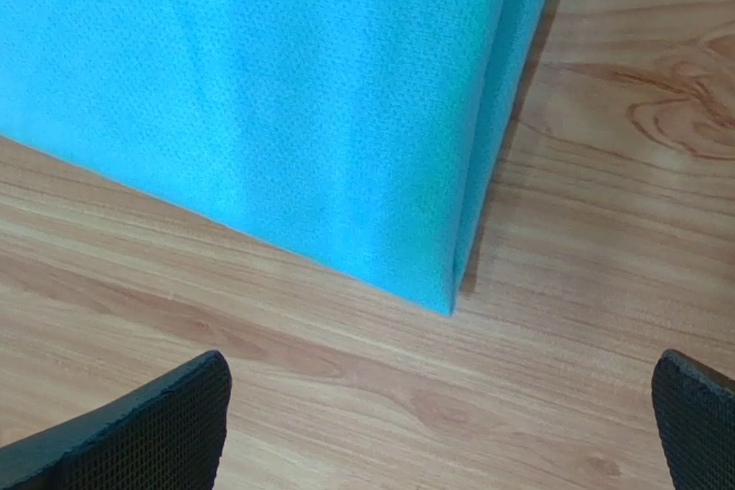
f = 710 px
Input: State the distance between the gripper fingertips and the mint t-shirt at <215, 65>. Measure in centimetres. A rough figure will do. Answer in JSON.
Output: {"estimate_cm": 10}
